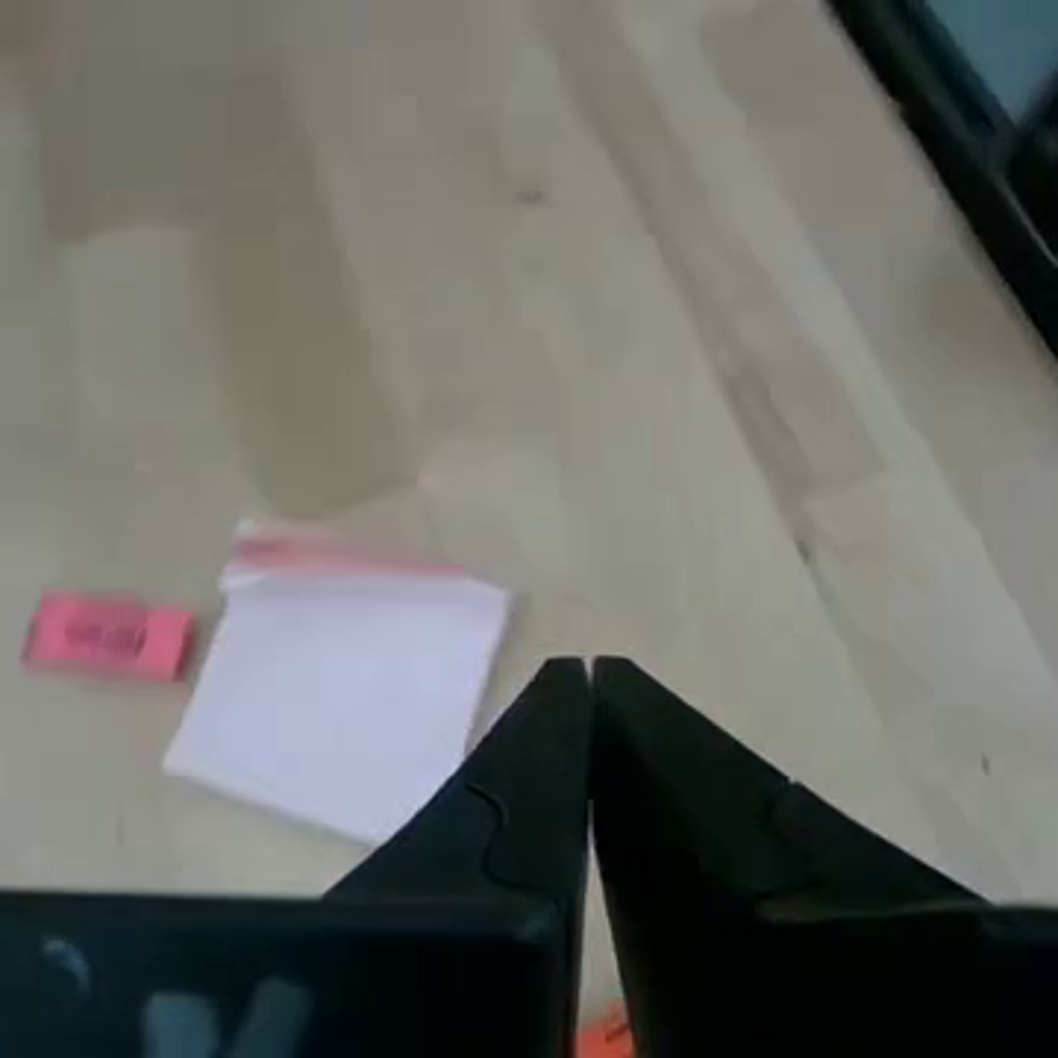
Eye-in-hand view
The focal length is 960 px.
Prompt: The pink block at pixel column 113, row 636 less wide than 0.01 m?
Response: Nope.

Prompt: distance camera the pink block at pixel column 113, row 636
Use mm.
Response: 269 mm.

